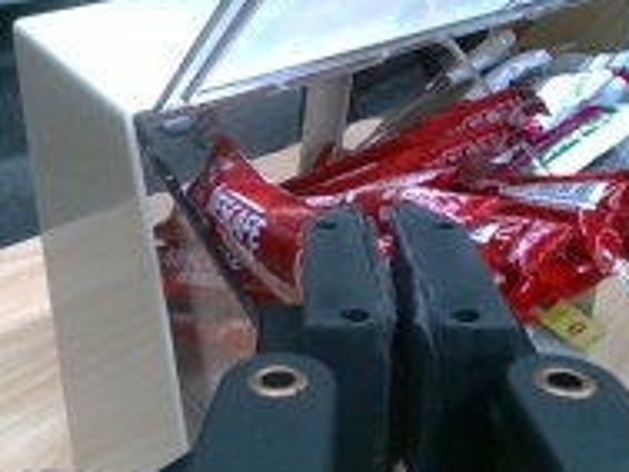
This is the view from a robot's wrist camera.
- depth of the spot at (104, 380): 252 millimeters
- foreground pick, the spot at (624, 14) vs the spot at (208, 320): The spot at (208, 320)
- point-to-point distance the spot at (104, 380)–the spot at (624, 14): 277 millimeters
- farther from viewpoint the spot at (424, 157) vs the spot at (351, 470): The spot at (424, 157)
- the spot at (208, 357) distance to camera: 200 millimeters
